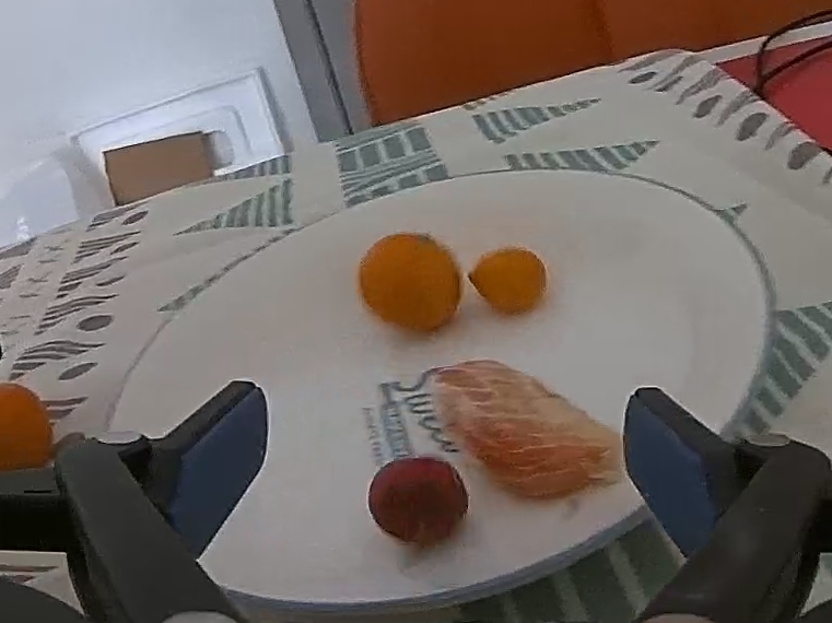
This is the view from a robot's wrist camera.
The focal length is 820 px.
(1) The smaller orange fruit at pixel (508, 279): how wide?
Solution: approx. 2.6 cm
(2) The small red fruit at pixel (416, 500) or the smaller orange fruit at pixel (508, 279), which one's closer?
Solution: the small red fruit
(3) Compute the norm of the vector from the plate at pixel (692, 237) to the smaller orange fruit at pixel (508, 279).
Solution: approx. 6.6 cm
